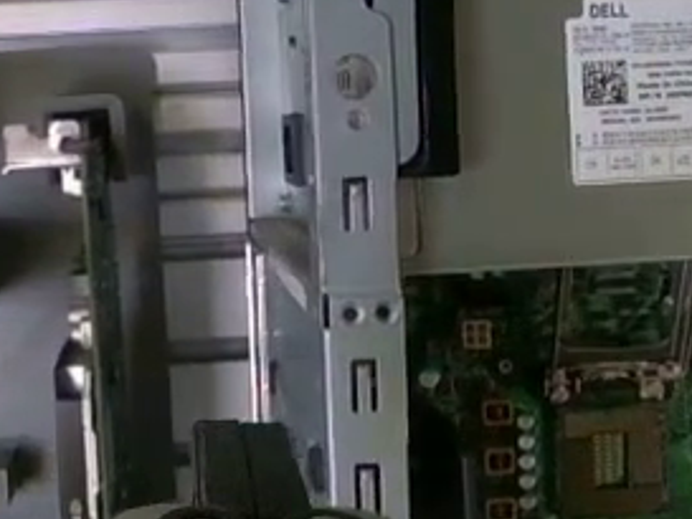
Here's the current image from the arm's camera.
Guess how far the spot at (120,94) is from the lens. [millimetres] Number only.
363
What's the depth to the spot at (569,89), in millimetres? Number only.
233
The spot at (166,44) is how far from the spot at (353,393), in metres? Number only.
0.196
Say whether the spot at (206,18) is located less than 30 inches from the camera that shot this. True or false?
true
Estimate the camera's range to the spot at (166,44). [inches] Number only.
14.4
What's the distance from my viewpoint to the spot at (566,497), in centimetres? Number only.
39.8
